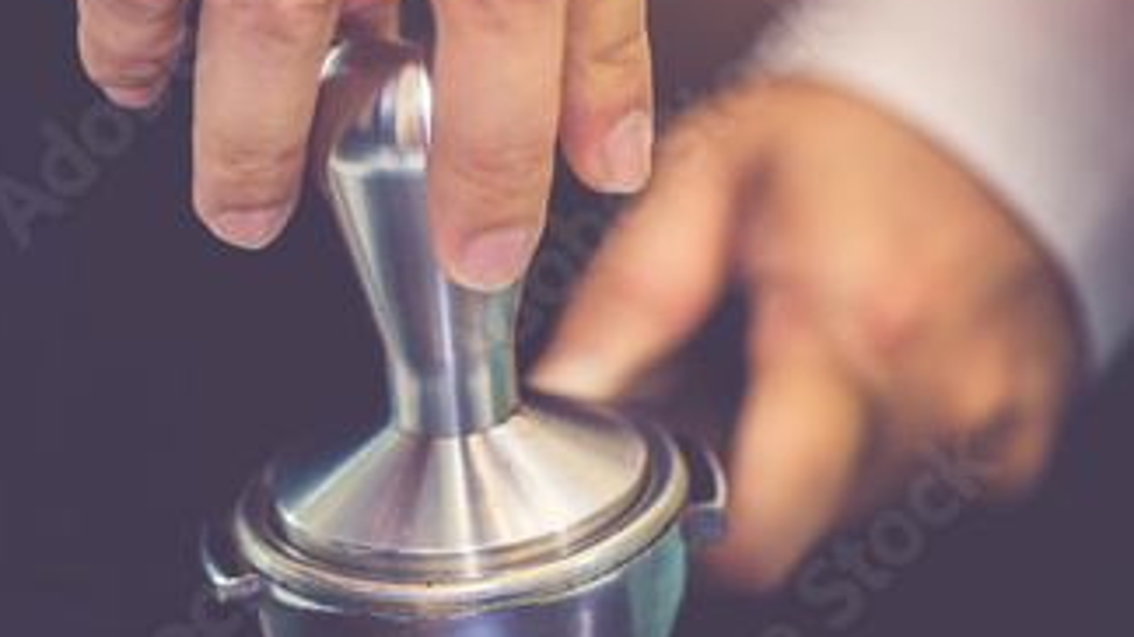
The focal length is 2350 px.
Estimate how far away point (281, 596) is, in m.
0.354
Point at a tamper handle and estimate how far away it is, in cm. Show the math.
Location: (397, 236)
Opposite edges: (344, 19), (463, 432)
Size in the image = sqrt((463 - 344)**2 + (432 - 19)**2) = 430 px
True size ~ 6.5 cm
Depth = focal length * true size / size in the image = 2350 * 6.5 / 430 = 35.5 cm
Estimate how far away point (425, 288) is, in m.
0.362
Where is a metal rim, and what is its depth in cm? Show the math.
Location: (467, 589)
Opposite edges: (257, 572), (677, 523)
Size in the image = sqrt((677 - 257)**2 + (572 - 523)**2) = 423 px
True size ~ 6.3 cm
Depth = focal length * true size / size in the image = 2350 * 6.3 / 423 = 35.0 cm
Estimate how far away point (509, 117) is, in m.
0.354
